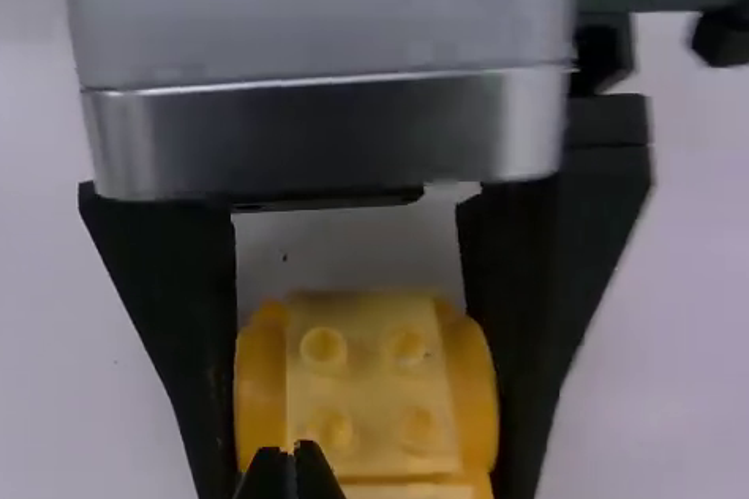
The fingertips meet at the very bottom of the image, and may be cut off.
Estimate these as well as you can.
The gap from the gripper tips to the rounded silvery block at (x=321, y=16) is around 6.7 cm.
